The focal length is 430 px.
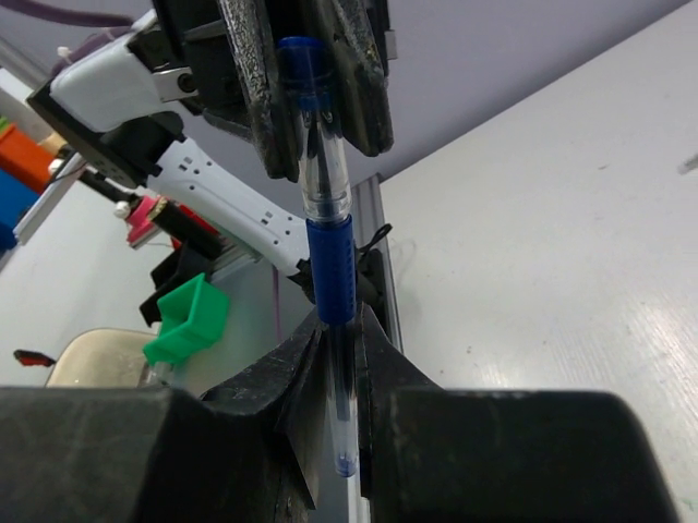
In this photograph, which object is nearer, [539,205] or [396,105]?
[539,205]

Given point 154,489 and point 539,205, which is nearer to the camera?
point 154,489

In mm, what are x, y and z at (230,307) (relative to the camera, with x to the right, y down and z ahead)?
(-256, 98, 864)

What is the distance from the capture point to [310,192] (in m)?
0.089

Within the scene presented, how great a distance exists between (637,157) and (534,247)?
16.0 cm

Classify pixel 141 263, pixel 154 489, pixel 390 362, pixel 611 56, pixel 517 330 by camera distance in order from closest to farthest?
pixel 154 489 < pixel 390 362 < pixel 517 330 < pixel 611 56 < pixel 141 263

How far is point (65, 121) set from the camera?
0.386 m

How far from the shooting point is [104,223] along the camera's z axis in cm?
258.4

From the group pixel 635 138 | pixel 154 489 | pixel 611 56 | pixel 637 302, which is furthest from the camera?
pixel 611 56

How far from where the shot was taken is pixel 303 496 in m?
0.078

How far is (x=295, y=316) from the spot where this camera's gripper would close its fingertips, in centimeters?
58.9

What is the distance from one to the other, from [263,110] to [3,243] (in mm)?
2876

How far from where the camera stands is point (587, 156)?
552 millimetres

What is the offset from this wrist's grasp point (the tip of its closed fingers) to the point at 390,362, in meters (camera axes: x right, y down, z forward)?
(0.012, 0.003, -0.059)

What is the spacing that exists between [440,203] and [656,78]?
0.324 metres

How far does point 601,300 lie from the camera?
0.439 metres

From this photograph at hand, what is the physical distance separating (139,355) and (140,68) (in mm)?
1406

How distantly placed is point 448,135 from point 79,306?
2.288m

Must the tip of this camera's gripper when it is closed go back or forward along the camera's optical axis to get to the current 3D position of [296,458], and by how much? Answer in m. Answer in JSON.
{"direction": "back", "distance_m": 0.090}

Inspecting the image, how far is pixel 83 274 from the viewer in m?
2.370

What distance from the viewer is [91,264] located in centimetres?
242.1

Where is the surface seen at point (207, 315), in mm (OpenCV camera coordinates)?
(-280, 105, 800)

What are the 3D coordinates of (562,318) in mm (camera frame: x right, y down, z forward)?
(217, 63, 452)

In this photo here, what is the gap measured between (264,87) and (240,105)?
0.066 meters

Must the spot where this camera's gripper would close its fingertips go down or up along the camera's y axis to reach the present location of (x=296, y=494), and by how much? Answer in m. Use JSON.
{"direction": "down", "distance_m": 0.022}

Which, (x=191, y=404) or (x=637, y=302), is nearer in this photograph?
(x=191, y=404)

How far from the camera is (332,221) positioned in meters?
0.093
